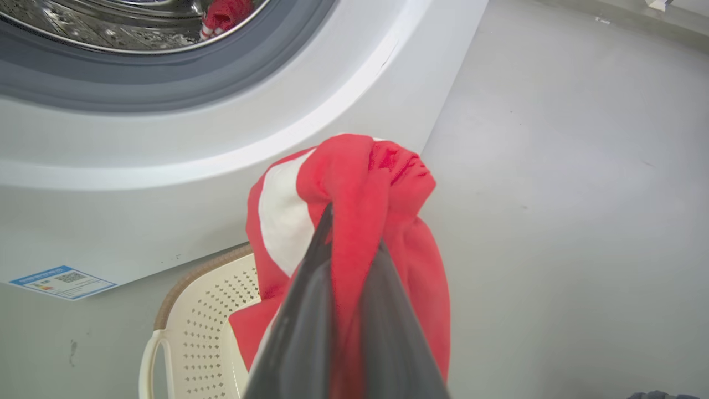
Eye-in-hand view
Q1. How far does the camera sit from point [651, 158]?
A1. 66.4 cm

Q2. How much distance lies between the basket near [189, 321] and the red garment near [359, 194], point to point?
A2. 35.2 cm

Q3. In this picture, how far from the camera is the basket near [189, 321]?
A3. 33.2 cm

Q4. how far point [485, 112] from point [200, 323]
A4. 79.5 cm

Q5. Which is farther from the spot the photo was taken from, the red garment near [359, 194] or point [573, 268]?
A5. point [573, 268]

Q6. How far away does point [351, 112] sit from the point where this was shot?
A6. 31.6 cm

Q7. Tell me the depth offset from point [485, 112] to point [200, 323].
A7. -39.5 cm

